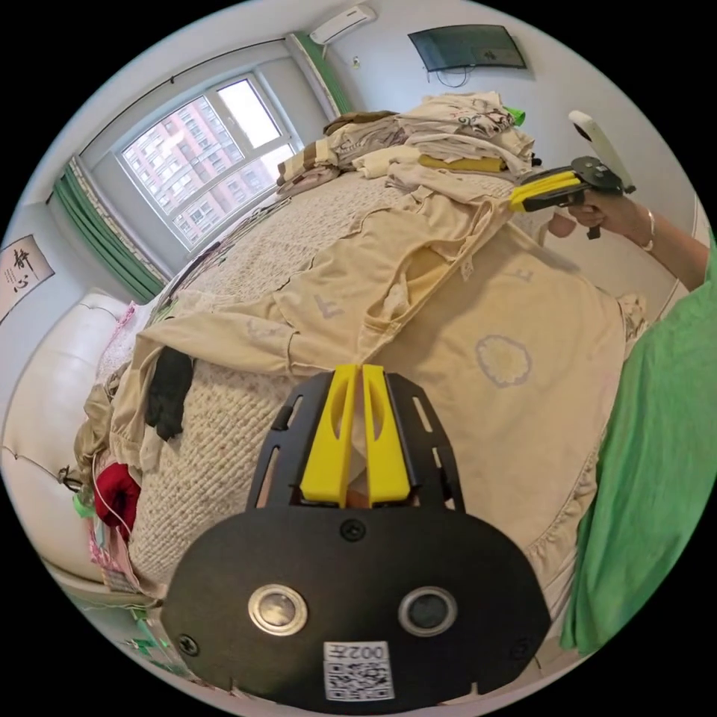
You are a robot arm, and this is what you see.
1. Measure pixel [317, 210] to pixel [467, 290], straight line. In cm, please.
Roughly 57.4 cm.
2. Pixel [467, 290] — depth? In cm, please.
Roughly 24.0 cm.
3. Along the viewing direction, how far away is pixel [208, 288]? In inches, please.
Roughly 23.0 in.
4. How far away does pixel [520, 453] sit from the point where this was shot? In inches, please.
Roughly 6.0 in.
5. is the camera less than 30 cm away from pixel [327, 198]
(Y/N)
N.
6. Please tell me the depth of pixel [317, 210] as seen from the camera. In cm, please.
Roughly 55.2 cm.
